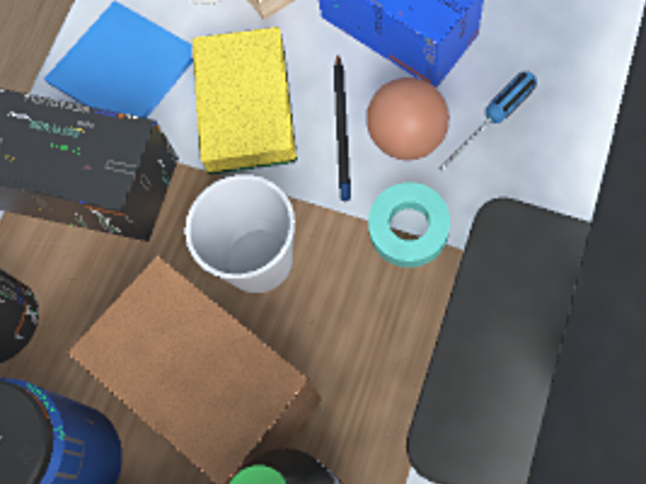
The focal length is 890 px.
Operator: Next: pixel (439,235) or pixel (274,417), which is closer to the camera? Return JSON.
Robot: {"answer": "pixel (274,417)"}
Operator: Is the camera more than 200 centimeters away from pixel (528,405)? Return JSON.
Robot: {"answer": false}
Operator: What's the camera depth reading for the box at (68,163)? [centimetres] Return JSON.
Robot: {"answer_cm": 67.0}
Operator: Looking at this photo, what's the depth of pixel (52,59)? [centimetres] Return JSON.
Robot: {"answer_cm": 78.4}
